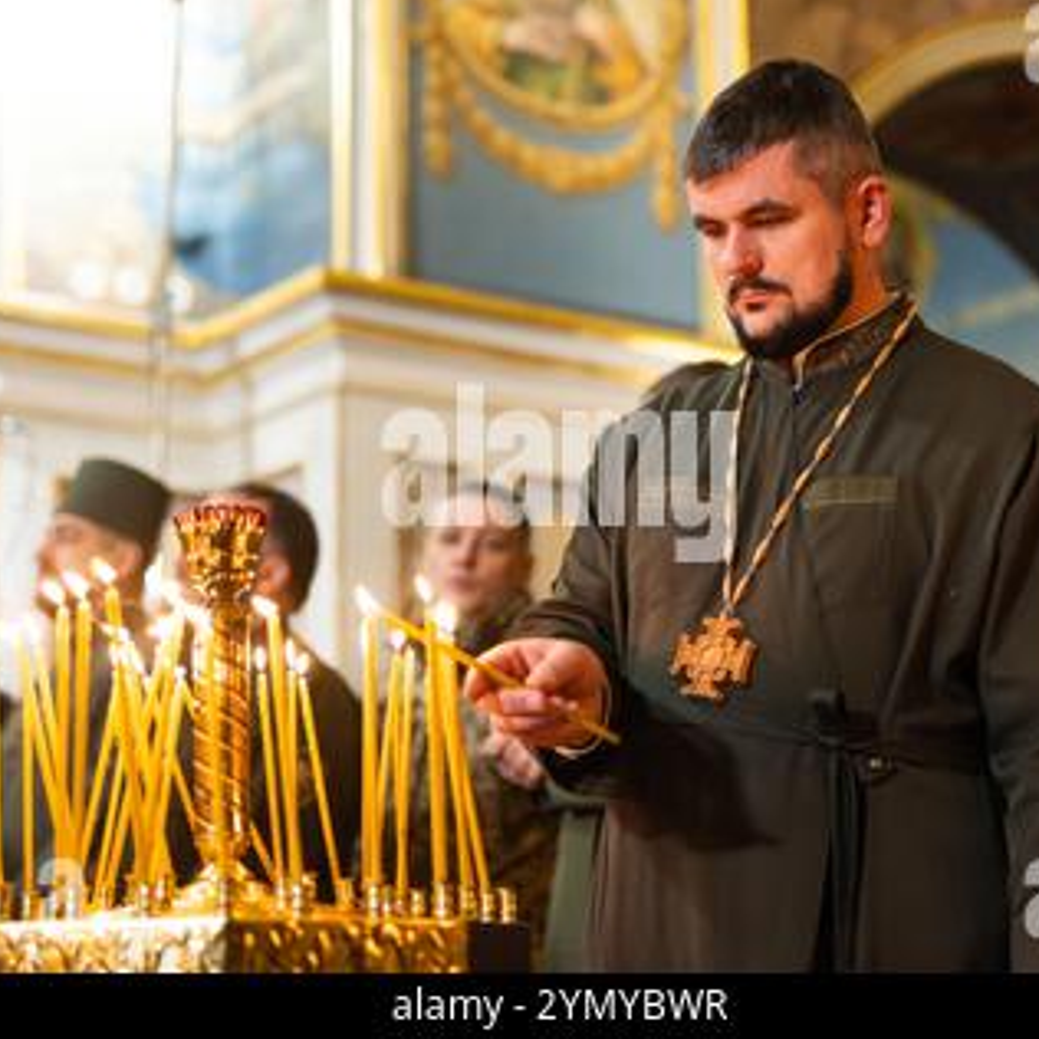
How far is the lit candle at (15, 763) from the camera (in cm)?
251.4
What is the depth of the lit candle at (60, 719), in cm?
238.2
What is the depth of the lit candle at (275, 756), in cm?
228.7
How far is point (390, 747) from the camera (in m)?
2.338
